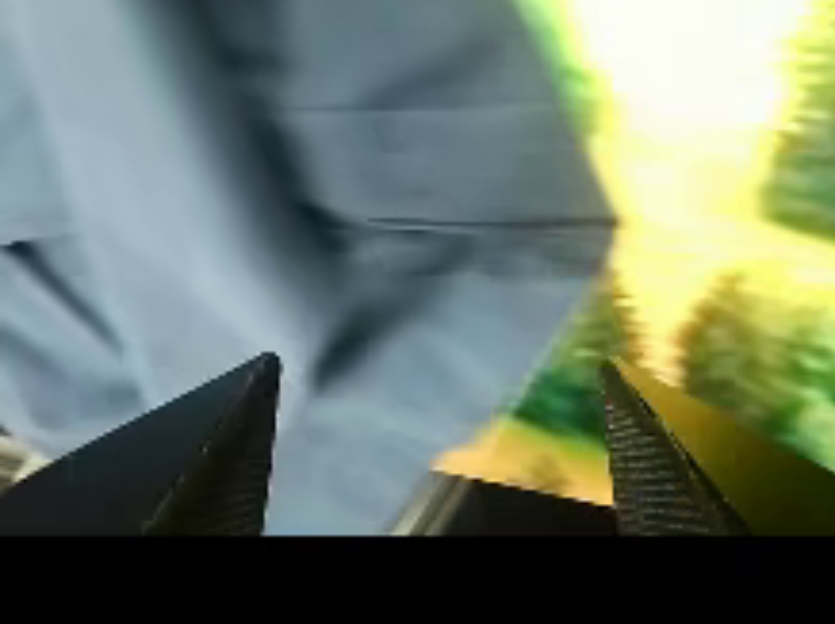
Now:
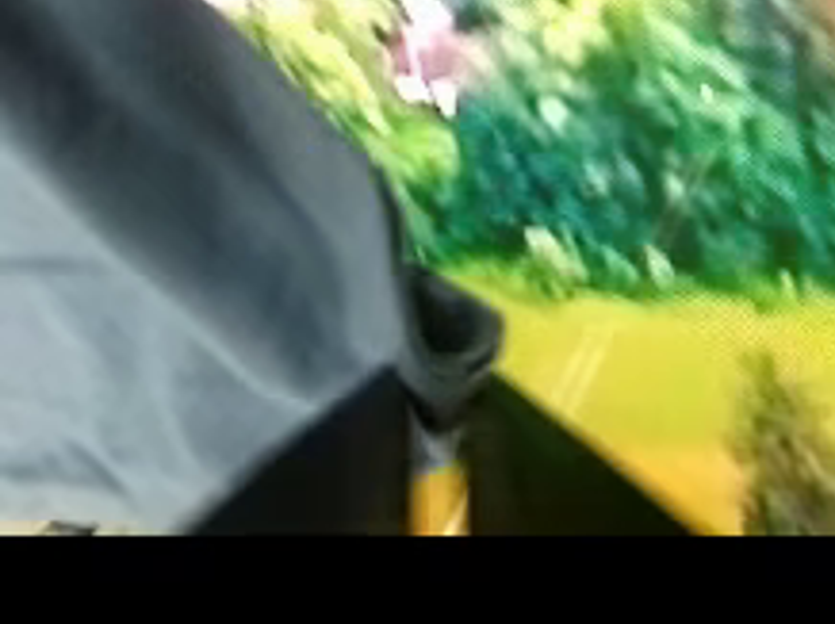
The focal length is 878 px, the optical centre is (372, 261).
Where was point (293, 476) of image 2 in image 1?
on the gripper
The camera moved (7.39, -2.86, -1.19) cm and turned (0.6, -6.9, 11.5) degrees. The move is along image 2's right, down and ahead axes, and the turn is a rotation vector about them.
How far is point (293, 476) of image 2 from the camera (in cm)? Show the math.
In image 1: it moves with the camera, so can't triangulate
Estimated depth ≈ 11.6 cm
